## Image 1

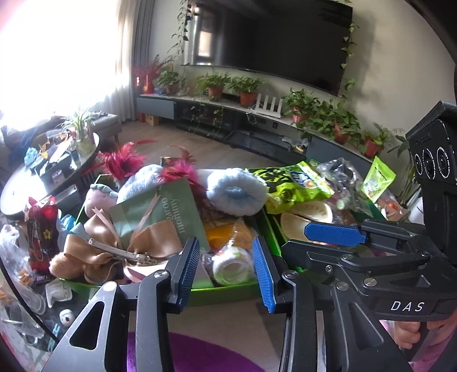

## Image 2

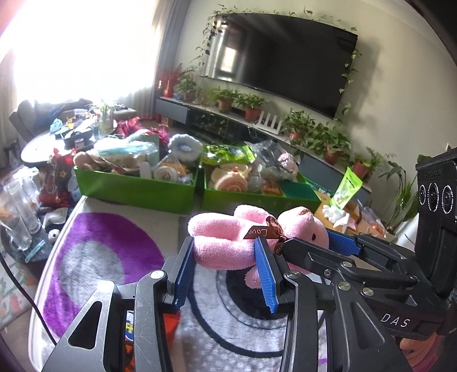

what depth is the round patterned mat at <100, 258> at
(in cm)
21.6 centimeters
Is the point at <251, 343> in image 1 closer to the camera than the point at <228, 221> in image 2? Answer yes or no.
No
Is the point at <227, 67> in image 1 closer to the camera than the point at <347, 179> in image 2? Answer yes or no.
No
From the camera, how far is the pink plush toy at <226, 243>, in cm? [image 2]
11.4 centimeters
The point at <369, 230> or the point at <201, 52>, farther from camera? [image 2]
The point at <201, 52>
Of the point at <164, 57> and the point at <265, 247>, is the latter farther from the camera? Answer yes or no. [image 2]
No
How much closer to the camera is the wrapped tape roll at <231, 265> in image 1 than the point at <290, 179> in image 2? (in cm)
23.6 centimeters
